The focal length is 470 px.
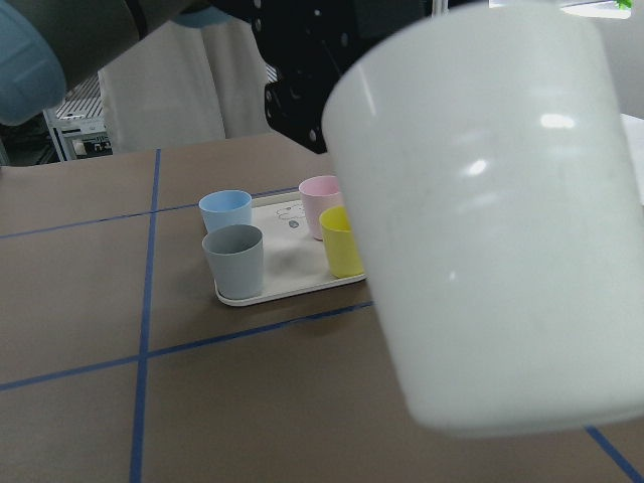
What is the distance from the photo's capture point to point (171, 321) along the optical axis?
0.588m

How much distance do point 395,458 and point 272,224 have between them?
47.3cm

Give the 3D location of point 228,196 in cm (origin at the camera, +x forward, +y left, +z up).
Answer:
(71.0, 14.4, 6.6)

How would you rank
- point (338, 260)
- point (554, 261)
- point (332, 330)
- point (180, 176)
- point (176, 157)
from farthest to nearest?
point (176, 157), point (180, 176), point (338, 260), point (332, 330), point (554, 261)

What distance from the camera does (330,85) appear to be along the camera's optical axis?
20.3cm

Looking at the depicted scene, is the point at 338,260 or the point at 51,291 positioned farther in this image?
the point at 51,291

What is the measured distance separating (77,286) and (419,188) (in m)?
0.666

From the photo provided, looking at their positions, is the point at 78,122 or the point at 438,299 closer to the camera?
the point at 438,299

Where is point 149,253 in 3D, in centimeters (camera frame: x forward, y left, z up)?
(74.1, 27.7, -2.1)

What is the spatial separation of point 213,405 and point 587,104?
436 mm

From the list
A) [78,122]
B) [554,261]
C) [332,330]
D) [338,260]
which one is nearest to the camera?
[554,261]

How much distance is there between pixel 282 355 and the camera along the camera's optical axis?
0.521 m

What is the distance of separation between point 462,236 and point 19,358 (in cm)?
59.4

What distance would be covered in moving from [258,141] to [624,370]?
1165mm

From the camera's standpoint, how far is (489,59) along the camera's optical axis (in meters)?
0.126

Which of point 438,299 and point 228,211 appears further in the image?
point 228,211

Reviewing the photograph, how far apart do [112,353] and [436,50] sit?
20.91 inches

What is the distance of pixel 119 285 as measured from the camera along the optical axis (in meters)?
0.666

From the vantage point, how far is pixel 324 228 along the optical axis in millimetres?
605

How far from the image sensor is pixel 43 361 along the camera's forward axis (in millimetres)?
539

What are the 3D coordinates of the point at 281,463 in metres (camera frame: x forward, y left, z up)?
(0.406, 0.037, -0.195)

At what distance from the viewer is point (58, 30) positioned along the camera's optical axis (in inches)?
10.12

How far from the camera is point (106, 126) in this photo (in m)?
1.690
